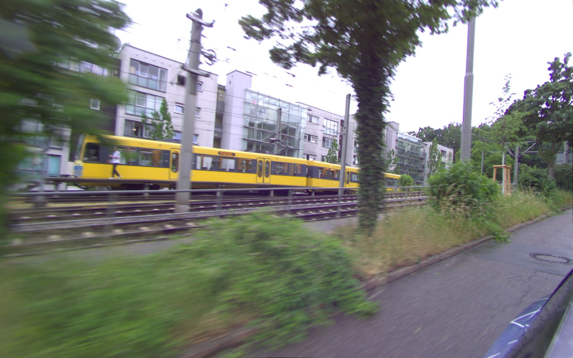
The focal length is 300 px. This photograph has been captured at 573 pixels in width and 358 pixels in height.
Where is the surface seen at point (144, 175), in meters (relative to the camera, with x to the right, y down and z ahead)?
(-8.92, -0.01, 19.08)

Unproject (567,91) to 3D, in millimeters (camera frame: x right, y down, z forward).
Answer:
(16379, -4637, 17045)

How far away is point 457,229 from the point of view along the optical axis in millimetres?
6783

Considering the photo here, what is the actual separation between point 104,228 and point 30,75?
21.4 ft

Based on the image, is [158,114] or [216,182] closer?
[216,182]

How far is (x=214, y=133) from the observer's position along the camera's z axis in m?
35.4

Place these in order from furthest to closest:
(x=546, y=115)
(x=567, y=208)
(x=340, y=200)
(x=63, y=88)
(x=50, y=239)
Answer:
(x=546, y=115) > (x=567, y=208) > (x=340, y=200) > (x=50, y=239) > (x=63, y=88)

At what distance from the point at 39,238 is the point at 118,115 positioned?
2280 centimetres

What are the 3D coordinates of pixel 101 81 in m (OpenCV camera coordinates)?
(-1.37, -0.68, 2.24)

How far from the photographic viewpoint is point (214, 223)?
923 cm

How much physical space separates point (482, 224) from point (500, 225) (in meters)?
1.38

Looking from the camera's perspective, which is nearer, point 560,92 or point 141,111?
point 560,92

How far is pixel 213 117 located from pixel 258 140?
5.86 meters

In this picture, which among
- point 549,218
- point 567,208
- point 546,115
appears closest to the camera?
point 549,218

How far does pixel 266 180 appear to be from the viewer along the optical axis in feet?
83.3

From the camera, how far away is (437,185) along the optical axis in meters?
7.92

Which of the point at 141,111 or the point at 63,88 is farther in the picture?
the point at 141,111

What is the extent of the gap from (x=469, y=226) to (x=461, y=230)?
0.93 feet

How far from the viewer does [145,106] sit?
28.0 m

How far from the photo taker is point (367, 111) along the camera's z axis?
5.84 m

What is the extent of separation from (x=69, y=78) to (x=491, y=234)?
8.82 meters

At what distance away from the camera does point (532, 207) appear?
35.2ft

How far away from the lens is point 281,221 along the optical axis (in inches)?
375
